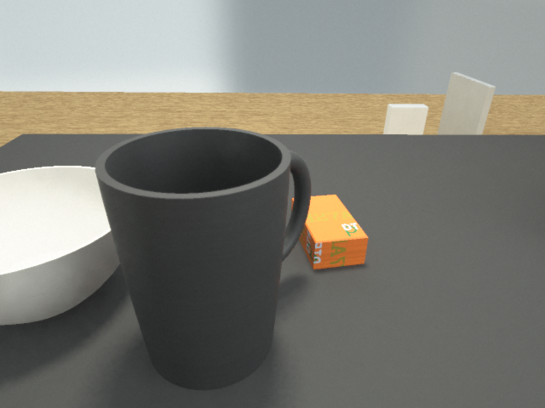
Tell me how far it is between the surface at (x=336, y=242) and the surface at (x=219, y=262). 5 inches
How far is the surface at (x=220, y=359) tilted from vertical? 4°
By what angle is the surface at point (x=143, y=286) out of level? 87°
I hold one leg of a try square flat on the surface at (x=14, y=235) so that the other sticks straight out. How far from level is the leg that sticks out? 39°
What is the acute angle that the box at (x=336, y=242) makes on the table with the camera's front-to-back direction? 12°
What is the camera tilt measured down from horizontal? 28°
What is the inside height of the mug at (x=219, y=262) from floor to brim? 4 inches
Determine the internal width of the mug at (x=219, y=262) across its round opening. 3 inches
